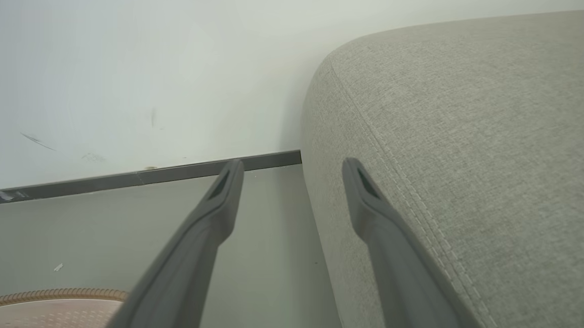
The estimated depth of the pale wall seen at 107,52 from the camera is 36.1 cm.
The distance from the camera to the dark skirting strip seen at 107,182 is 56.4 cm.
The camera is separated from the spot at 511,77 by 18.8 cm.
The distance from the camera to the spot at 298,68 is 42.7 cm.
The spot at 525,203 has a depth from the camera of 12.9 cm.
